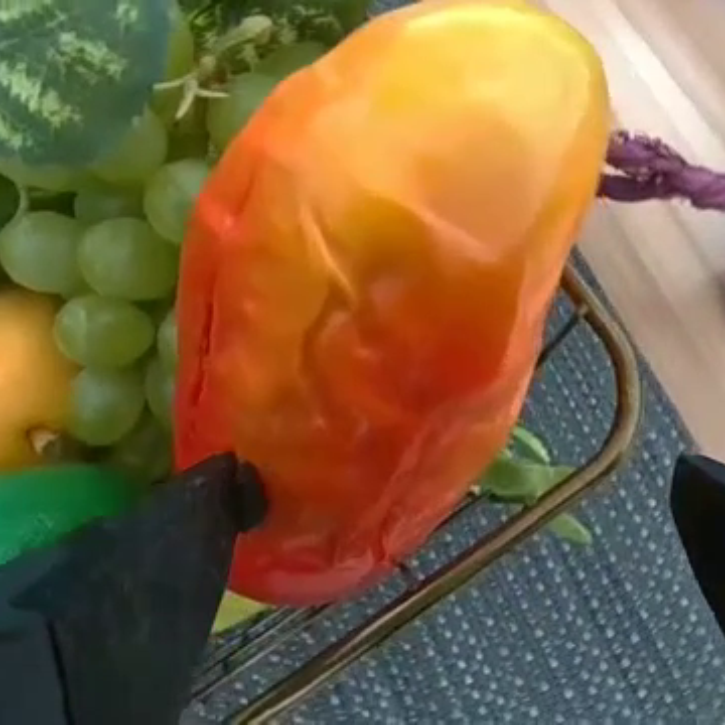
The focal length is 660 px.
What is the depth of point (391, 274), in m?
0.08
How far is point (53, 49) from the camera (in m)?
0.11
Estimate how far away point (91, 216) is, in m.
0.14
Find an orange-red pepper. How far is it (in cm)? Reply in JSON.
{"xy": [401, 188], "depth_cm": 7.9}
